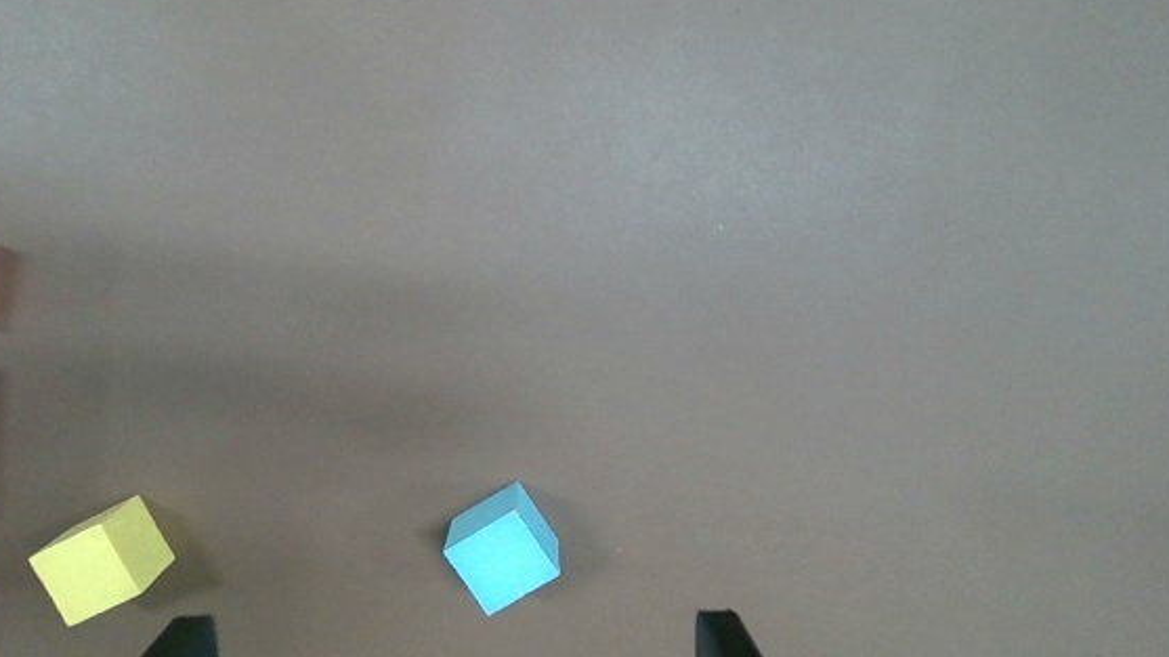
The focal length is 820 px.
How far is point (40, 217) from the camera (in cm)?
60.4
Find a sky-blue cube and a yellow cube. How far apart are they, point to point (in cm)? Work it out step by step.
Sky-blue cube: at (500, 550), depth ≈ 57.1 cm
Yellow cube: at (110, 557), depth ≈ 58.0 cm
Offset in the image plane ≈ 28.1 cm
Depth offset = 58.0 - 57.1 = 0.9 cm
Total distance = sqrt(offset in the image plane^2 + depth offset^2) = sqrt(28.1^2 + 0.9^2) = 28.1 cm
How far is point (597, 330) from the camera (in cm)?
60.3
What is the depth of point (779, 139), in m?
0.576
